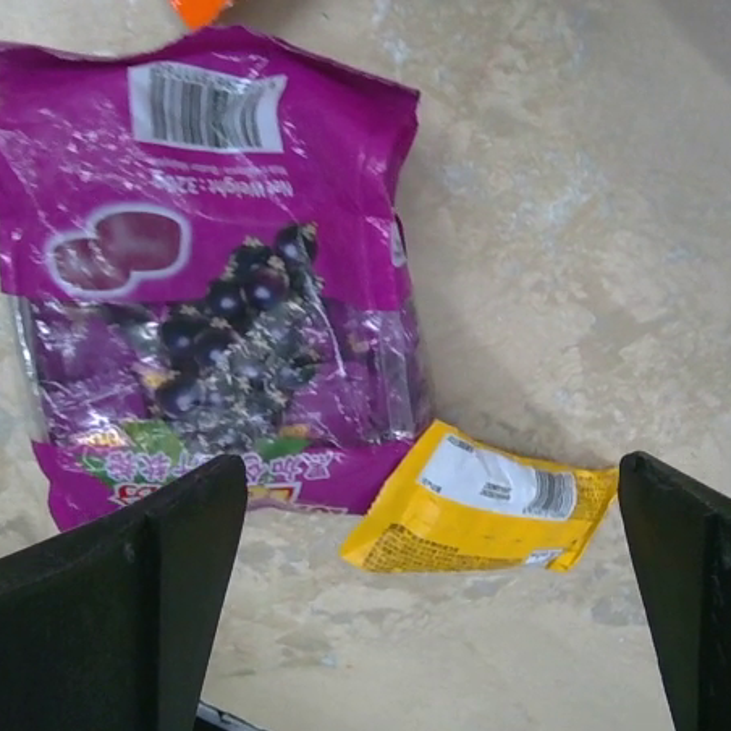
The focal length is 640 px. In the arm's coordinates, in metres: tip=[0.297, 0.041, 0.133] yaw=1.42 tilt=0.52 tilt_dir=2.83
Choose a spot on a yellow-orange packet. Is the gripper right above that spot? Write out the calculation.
Yellow-orange packet: pixel (463, 505)
Going straight down, the gripper lands at: (415, 374)
Offset right in the picture: about 0.017 m
Offset up in the picture: about -0.052 m
Picture right, in the arm's axes = (cos(yaw), sin(yaw)) = (cos(1.42), sin(1.42)) = (0.150, 0.989)
Picture up, in the arm's axes = (-sin(yaw), cos(yaw)) = (-0.989, 0.150)
Move = offset right * picture right + offset up * picture up = 0.017 * (0.150, 0.989) + (-0.052) * (-0.989, 0.150) = (0.054, 0.009) m
Target = tip + move = (0.297, 0.041) + (0.054, 0.009) = (0.351, 0.050) m
Length of the move = sqrt(0.054^2 + 0.009^2) = 0.055 m
Lined up (within 0.02 m)? 0.055 >= 0.02, so no
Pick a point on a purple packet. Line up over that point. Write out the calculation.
Purple packet: pixel (190, 222)
Going straight down, the gripper lands at: (415, 374)
Offset right in the picture: about -0.065 m
Offset up in the picture: about 0.050 m
Picture right, in the arm's axes = (cos(yaw), sin(yaw)) = (cos(1.42), sin(1.42)) = (0.150, 0.989)
Picture up, in the arm's axes = (-sin(yaw), cos(yaw)) = (-0.989, 0.150)
Move = offset right * picture right + offset up * picture up = -0.065 * (0.150, 0.989) + 0.050 * (-0.989, 0.150) = (-0.059, -0.057) m
Target = tip + move = (0.297, 0.041) + (-0.059, -0.057) = (0.238, -0.016) m
Length of the move = sqrt((-0.059)^2 + (-0.057)^2) = 0.082 m
Lined up already (within 0.02 m)? 0.082 >= 0.02, so no
